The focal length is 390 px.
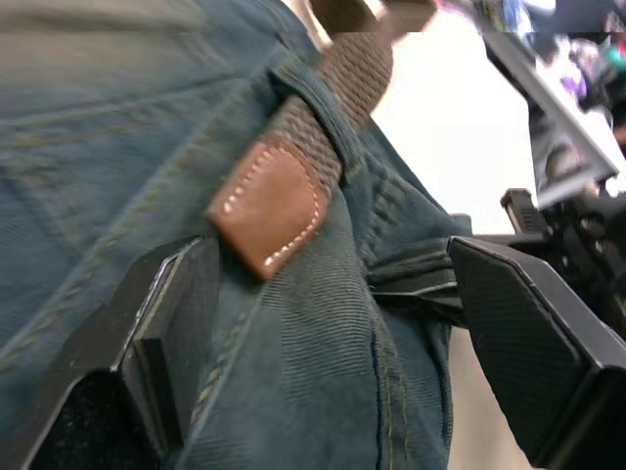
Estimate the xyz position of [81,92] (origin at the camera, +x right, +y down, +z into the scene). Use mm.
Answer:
(-64, -40, 107)

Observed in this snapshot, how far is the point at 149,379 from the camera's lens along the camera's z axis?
61mm

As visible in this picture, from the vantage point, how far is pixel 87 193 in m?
0.095

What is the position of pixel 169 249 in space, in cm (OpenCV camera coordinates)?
(-3.0, 0.3, 8.1)

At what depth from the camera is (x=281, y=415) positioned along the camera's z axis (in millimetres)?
96

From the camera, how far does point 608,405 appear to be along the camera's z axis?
0.056m

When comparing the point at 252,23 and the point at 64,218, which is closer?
the point at 64,218

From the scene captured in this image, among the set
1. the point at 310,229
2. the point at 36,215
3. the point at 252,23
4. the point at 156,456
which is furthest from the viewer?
the point at 252,23

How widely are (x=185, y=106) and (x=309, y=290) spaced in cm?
7.3

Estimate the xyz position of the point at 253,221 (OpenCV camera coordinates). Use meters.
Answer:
(-0.016, -0.003, 0.106)

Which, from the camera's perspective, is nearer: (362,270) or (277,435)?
(277,435)

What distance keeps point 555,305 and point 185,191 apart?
0.307 feet

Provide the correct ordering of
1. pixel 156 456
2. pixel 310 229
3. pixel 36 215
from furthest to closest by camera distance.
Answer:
pixel 310 229, pixel 36 215, pixel 156 456

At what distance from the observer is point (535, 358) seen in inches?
2.66

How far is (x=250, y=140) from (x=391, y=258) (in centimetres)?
7.0

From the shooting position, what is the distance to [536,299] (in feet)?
0.222

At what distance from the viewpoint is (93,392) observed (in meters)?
0.054

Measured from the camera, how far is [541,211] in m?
0.167

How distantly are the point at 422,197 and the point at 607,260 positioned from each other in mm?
75

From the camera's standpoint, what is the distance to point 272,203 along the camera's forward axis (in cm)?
11.1

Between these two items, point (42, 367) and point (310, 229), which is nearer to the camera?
point (42, 367)

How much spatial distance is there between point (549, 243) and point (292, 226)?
113mm
